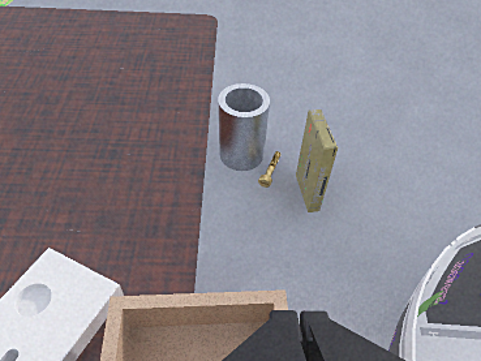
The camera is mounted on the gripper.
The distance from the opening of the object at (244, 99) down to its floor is 2.0 inches.
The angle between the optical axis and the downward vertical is 40°.
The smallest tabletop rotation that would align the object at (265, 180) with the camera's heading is 19°.
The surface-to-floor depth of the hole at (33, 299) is 0.2 inches.
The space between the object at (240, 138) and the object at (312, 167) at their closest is 1.1 inches.
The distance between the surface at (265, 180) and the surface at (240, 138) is 1.4 inches.
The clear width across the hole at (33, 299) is 0.7 inches.
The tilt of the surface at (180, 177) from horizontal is 0°.
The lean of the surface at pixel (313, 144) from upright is 0°.
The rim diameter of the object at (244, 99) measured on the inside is 1.0 inches.
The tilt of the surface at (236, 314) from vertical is 0°.
